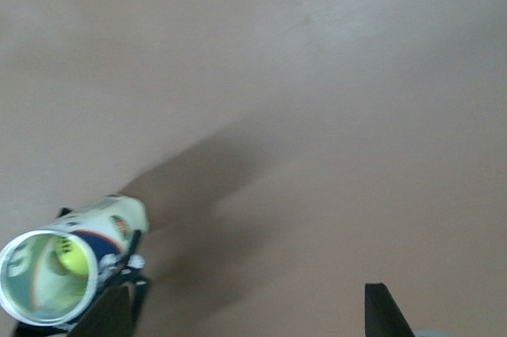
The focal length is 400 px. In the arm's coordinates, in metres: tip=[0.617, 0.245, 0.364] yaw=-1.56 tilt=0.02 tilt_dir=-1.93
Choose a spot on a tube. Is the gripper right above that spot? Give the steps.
Tube: at (113, 218)
Spot straight below the gripper: (259, 158)
Gap right in the image ~ -0.145 m
Gap up in the image ~ -0.039 m
Image right, in the arm's axes = (cos(yaw), sin(yaw)) = (cos(-1.56), sin(-1.56)) = (0.011, -1.000)
Image up, in the arm's axes = (-sin(yaw), cos(yaw)) = (1.000, 0.011)
Move = gap right * image right + gap up * image up = -0.145 * (0.011, -1.000) + (-0.039) * (1.000, 0.011) = (-0.041, 0.145) m
New position = tip + move = (0.617, 0.245) + (-0.041, 0.145) = (0.576, 0.390) m
Distance to move = sqrt((-0.041)**2 + 0.145**2) = 0.151 m
Lined up (within 0.02 m)? 0.151 >= 0.02, so no
